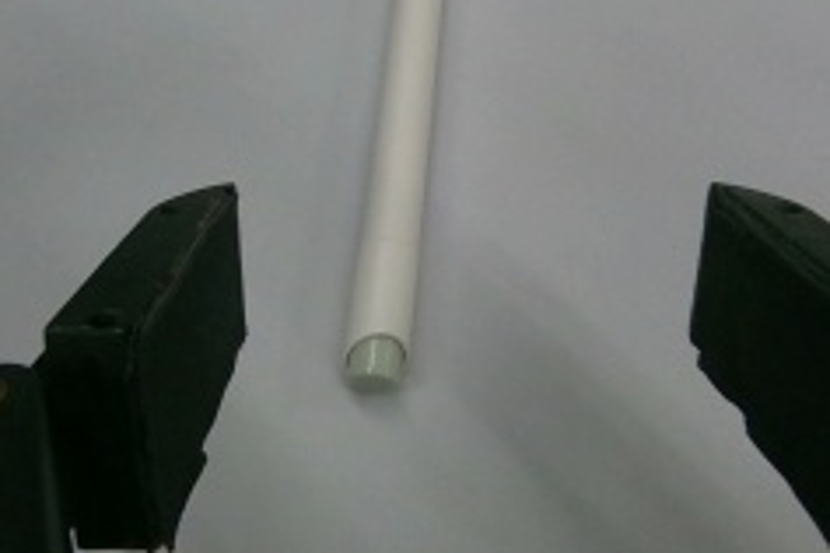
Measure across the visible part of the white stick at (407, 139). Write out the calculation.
Physical span ≈ 1.3 cm
Endpoints: (375, 135), (430, 142)
Span in the image = sqrt((430 - 375)^2 + (142 - 135)^2) = 55 px
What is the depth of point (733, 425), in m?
0.13
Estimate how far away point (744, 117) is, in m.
0.17
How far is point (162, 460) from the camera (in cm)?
7.0
